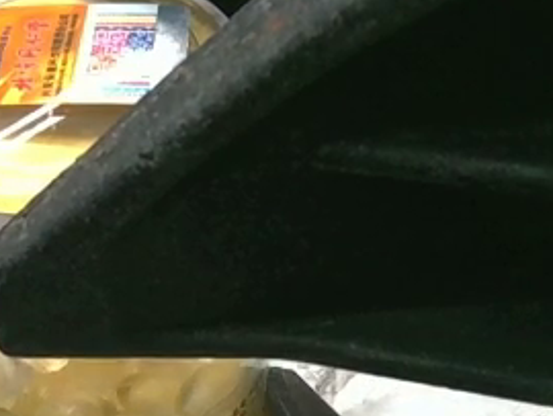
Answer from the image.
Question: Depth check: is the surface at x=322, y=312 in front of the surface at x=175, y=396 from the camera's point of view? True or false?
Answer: true

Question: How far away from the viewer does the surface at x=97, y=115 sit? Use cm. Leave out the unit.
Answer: 7.7

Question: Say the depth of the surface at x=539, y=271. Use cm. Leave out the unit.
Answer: 7.1

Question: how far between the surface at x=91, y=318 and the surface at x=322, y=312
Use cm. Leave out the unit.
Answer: 2.1

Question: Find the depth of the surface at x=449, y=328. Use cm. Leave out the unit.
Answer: 7.4

